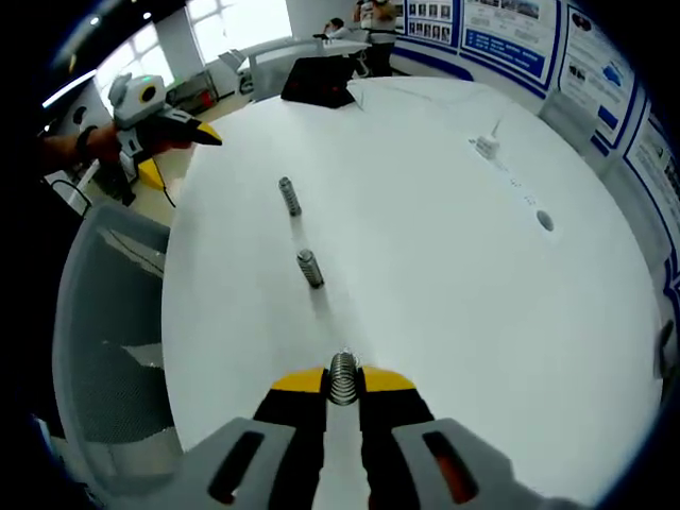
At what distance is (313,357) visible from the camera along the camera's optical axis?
0.197 meters

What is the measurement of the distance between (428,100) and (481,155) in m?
0.269

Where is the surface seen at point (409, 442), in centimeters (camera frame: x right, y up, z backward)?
(1.9, -5.3, -4.8)

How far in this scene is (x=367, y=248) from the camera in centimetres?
24.9

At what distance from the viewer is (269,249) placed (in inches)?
10.22

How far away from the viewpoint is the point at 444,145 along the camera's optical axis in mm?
340

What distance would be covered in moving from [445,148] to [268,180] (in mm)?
312

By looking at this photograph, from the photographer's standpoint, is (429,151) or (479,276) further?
(429,151)

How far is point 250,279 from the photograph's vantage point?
0.794 feet

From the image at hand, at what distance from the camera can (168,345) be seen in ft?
0.678

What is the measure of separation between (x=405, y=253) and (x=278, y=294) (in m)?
0.145

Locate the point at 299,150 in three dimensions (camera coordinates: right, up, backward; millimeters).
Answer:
(-79, 200, -355)

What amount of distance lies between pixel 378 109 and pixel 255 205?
35.9cm

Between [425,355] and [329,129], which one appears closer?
[425,355]

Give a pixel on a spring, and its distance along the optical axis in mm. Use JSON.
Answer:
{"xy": [342, 378], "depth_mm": 104}

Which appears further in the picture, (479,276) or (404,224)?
(404,224)

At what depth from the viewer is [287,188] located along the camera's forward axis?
0.235 meters

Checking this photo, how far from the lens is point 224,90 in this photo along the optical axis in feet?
9.247
